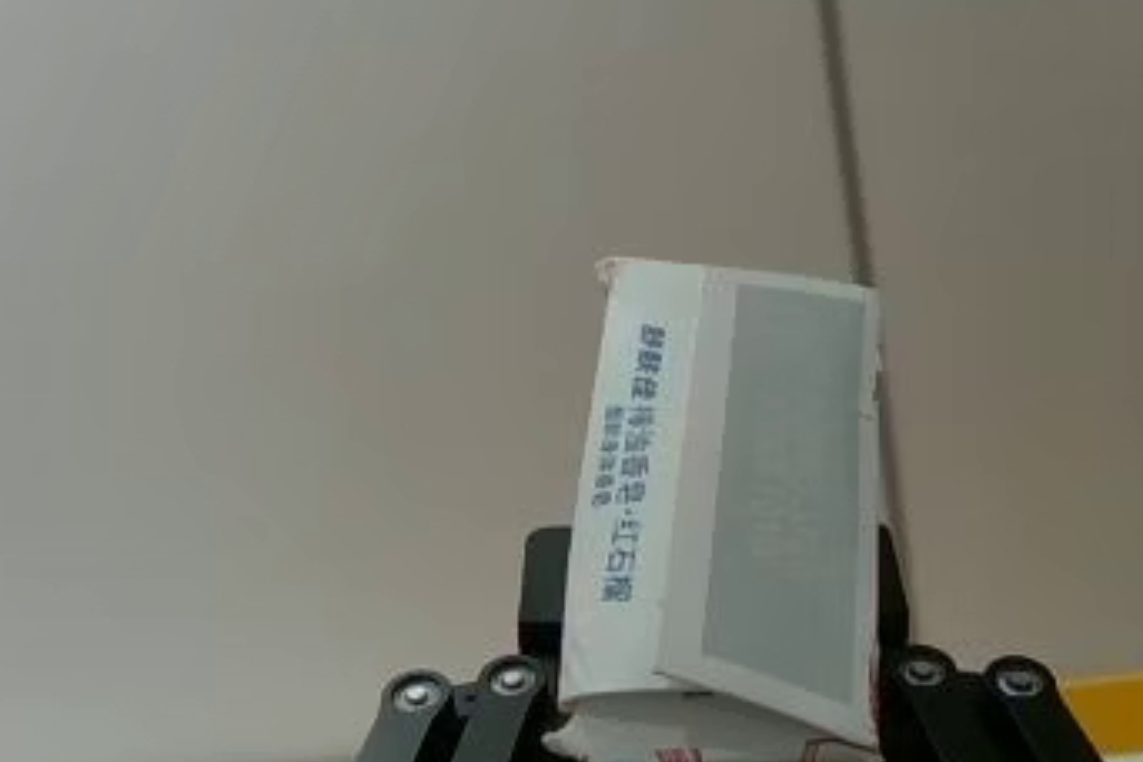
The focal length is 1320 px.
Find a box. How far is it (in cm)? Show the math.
Location: (716, 693)
Edges: (573, 549), (873, 549)
Size in the image = 873 − 573 = 300 px
Actual size ≈ 3.4 cm
Distance = focal length × actual size / size in the image = 1320 × 3.4 / 300 = 15.0 cm
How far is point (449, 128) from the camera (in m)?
0.473
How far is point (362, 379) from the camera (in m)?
0.515
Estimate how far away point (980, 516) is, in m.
0.510
